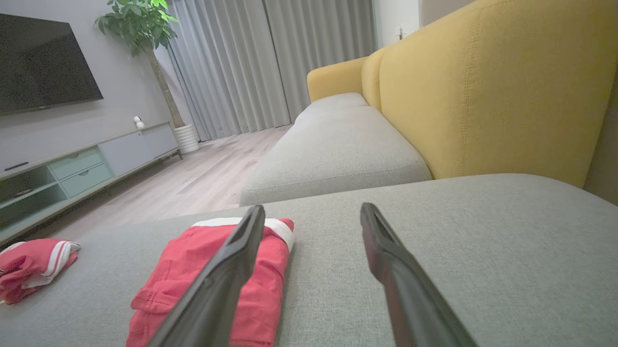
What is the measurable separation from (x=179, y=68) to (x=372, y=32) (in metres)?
2.900

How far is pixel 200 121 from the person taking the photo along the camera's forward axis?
395.5 cm

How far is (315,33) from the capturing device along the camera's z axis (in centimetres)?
324.9

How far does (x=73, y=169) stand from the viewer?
71.23 inches

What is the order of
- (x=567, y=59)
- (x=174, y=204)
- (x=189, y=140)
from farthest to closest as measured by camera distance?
(x=189, y=140), (x=174, y=204), (x=567, y=59)

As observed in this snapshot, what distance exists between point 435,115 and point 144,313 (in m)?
0.677

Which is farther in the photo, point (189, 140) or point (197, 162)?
point (189, 140)

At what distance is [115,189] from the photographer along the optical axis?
239.9cm

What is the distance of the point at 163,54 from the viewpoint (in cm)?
343.4

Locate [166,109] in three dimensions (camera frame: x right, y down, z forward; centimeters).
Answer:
(-203.3, -119.9, 335.5)

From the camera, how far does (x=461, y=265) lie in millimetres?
245

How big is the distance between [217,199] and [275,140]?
1.473 metres

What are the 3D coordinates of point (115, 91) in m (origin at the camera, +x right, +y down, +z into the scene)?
(-2.195, -1.150, 2.620)

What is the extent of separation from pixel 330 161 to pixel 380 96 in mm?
1036

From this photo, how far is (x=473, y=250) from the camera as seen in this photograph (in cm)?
25.9

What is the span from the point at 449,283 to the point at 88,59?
11.517 feet

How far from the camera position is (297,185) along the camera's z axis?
675 millimetres

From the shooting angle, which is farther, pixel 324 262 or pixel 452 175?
pixel 452 175

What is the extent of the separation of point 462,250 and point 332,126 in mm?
895

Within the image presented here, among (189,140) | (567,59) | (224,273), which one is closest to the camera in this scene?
(224,273)

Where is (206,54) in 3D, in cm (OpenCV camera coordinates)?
(-153.4, -207.3, 349.8)

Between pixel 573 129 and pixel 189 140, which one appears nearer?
pixel 573 129

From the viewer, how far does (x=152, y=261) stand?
0.370m
